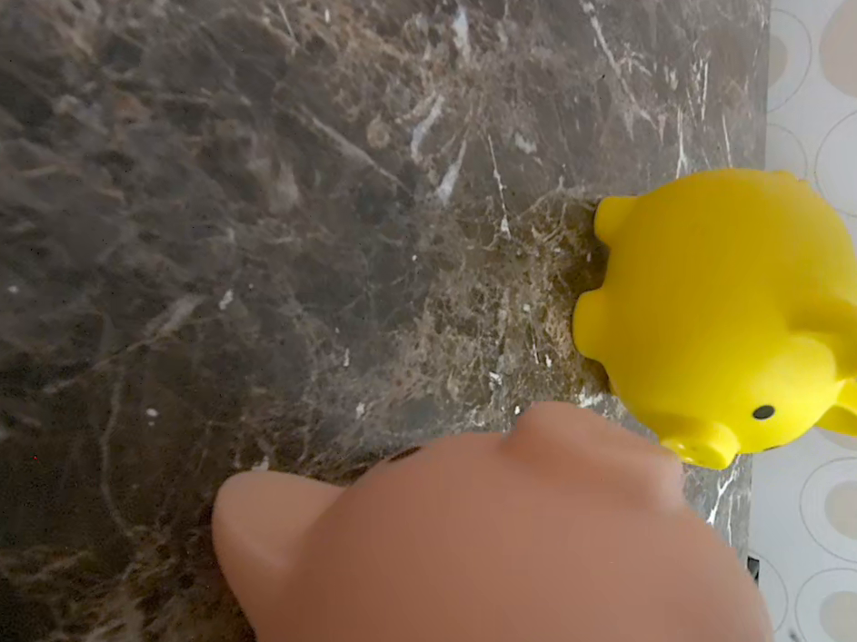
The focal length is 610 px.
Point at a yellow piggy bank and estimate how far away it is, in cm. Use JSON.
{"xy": [724, 325], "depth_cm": 22.2}
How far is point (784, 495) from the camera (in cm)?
68.5
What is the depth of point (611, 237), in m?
0.270
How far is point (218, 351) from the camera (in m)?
0.127
